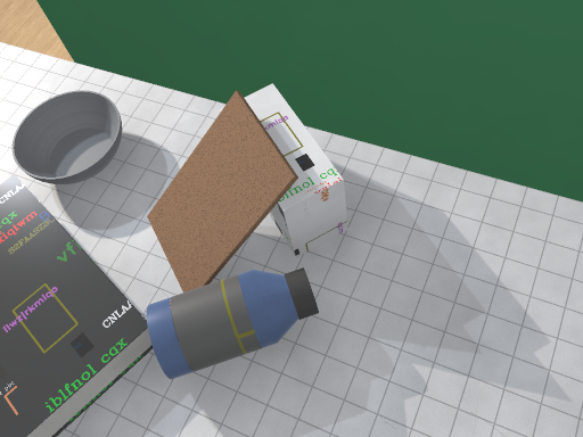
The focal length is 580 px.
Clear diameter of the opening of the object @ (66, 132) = 0.083 m
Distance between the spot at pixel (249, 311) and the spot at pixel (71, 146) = 0.239 m
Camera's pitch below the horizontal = 59°
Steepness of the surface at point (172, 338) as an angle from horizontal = 25°
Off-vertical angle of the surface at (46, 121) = 28°
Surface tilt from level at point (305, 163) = 0°
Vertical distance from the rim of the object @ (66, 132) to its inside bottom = 0.027 m
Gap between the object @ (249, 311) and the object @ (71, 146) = 0.126 m
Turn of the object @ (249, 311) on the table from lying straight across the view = 17°
